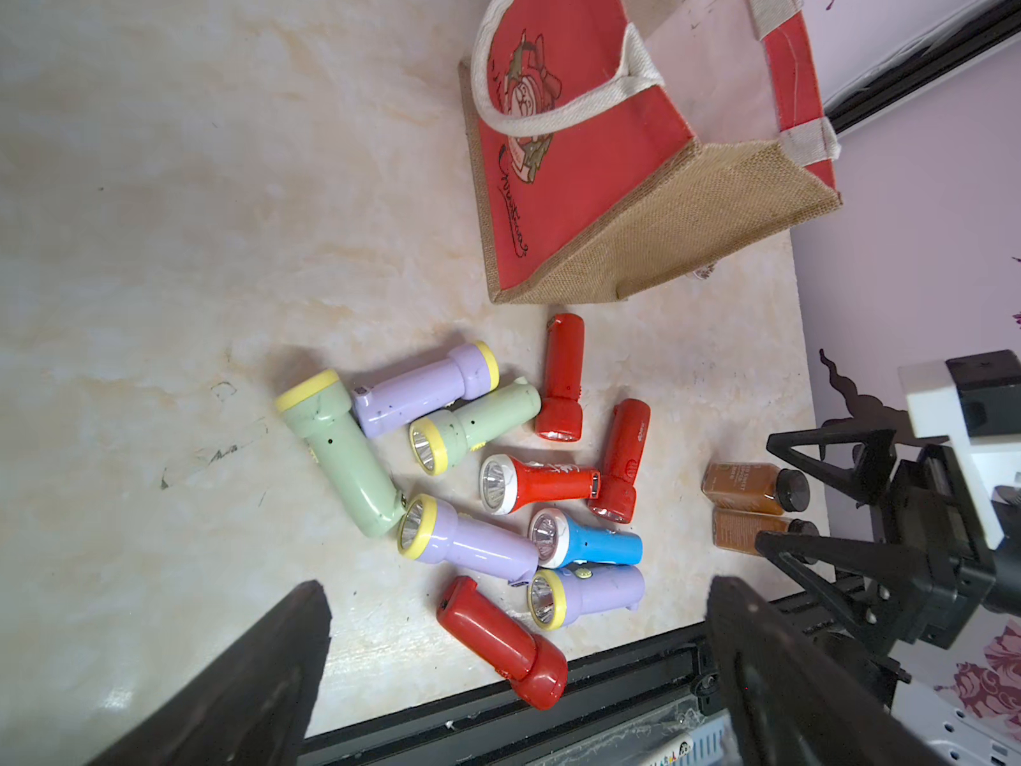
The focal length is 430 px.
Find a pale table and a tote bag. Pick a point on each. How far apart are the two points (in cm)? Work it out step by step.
Pale table: pixel (96, 264), depth: about 28.3 cm
Tote bag: pixel (593, 172), depth: about 30.4 cm
Offset in the image plane: about 34.1 cm
Depth offset = 30.4 - 28.3 = 2.1 cm
Total distance = sqrt(offset in the image plane^2 + depth offset^2) = sqrt(34.1^2 + 2.1^2) = 34.2 cm
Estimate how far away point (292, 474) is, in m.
0.322
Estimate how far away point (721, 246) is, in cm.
40.5
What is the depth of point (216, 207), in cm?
32.4
